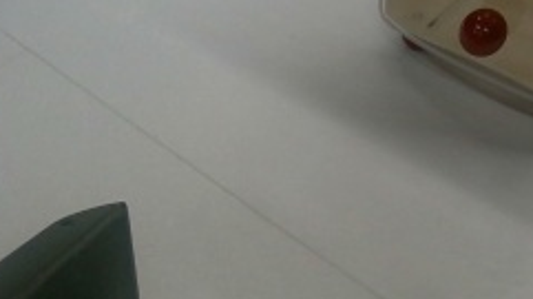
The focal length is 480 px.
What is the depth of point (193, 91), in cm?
24.6
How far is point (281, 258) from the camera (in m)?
0.192
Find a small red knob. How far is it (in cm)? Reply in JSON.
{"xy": [483, 29], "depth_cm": 17.5}
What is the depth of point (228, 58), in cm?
25.8
